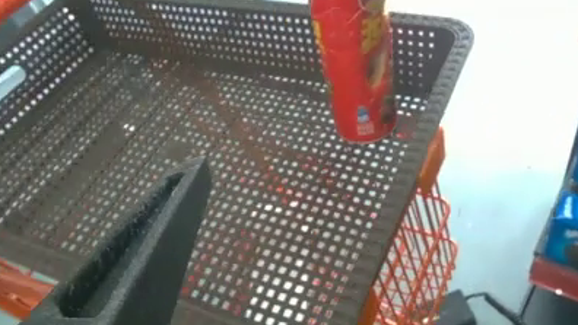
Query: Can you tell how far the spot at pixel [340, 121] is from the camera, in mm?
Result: I'd estimate 427 mm.
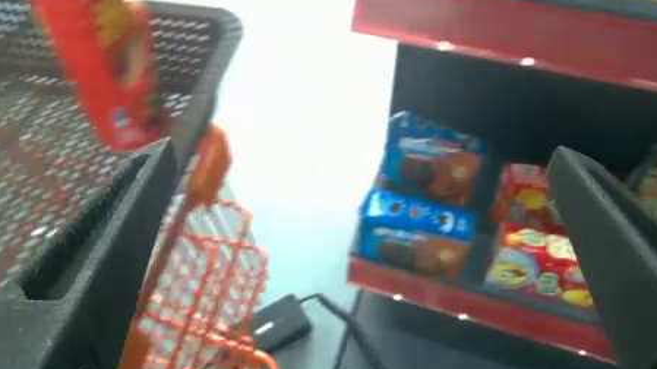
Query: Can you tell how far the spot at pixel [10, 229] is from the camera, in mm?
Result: I'd estimate 368 mm.
